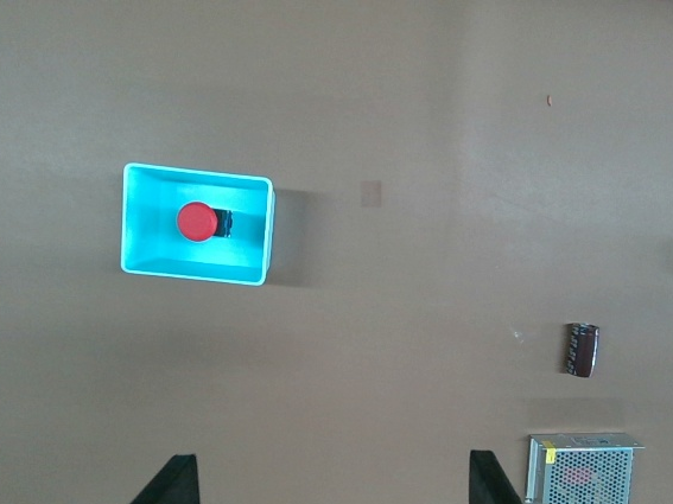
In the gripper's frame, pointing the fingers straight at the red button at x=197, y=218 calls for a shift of 15.5 cm to the left and 10.6 cm up.
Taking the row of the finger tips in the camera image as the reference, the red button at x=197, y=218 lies above it.
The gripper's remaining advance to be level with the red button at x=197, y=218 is 29.5 cm.
